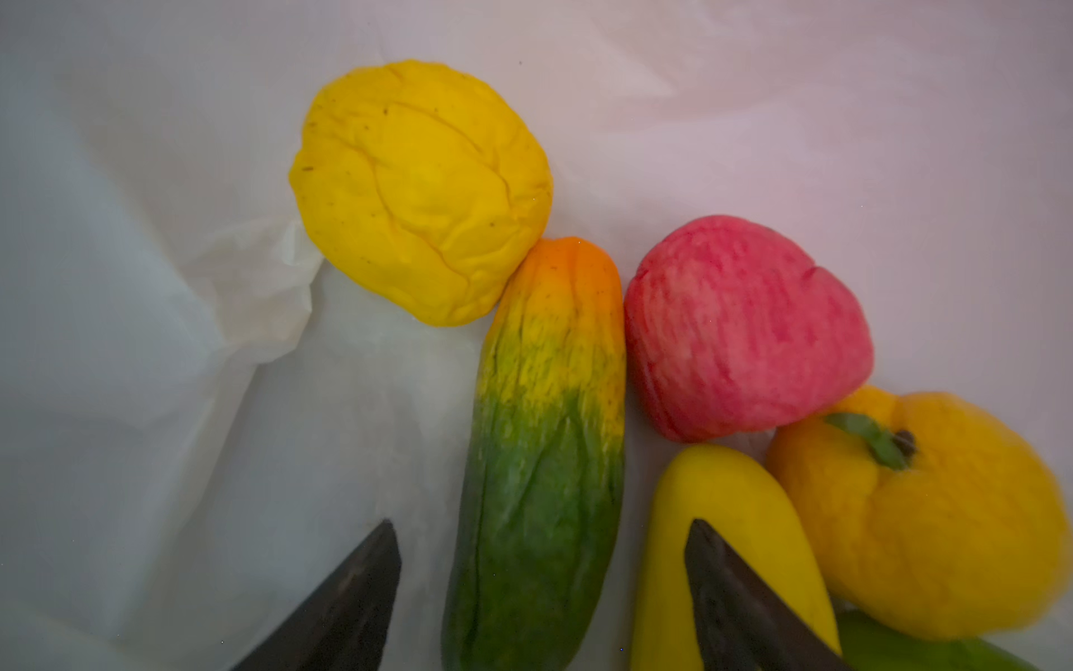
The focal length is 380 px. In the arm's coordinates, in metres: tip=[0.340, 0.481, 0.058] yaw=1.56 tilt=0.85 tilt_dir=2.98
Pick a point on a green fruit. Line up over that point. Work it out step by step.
Green fruit: at (542, 487)
Spot straight below the gripper: (535, 542)
Error right in the image ~ 0.002 m
Error up in the image ~ 0.011 m
Image right, in the arm's axes = (cos(yaw), sin(yaw)) = (cos(1.56), sin(1.56)) = (0.011, 1.000)
Image up, in the arm's axes = (-sin(yaw), cos(yaw)) = (-1.000, 0.011)
Move = error right * image right + error up * image up = 0.002 * (0.011, 1.000) + 0.011 * (-1.000, 0.011) = (-0.011, 0.002) m
New position = tip + move = (0.340, 0.481) + (-0.011, 0.002) = (0.329, 0.483) m
Length of the move = sqrt((-0.011)**2 + 0.002**2) = 0.011 m
Lined up before moving (within 0.02 m)? 0.011 < 0.02, so yes
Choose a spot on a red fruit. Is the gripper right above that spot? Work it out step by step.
Red fruit: at (746, 329)
Spot straight below the gripper: (535, 542)
Error right in the image ~ 0.052 m
Error up in the image ~ 0.047 m
Image right, in the arm's axes = (cos(yaw), sin(yaw)) = (cos(1.56), sin(1.56)) = (0.011, 1.000)
Image up, in the arm's axes = (-sin(yaw), cos(yaw)) = (-1.000, 0.011)
Move = error right * image right + error up * image up = 0.052 * (0.011, 1.000) + 0.047 * (-1.000, 0.011) = (-0.046, 0.053) m
New position = tip + move = (0.340, 0.481) + (-0.046, 0.053) = (0.294, 0.534) m
Length of the move = sqrt((-0.046)**2 + 0.053**2) = 0.070 m
Lined up (within 0.02 m)? 0.070 >= 0.02, so no
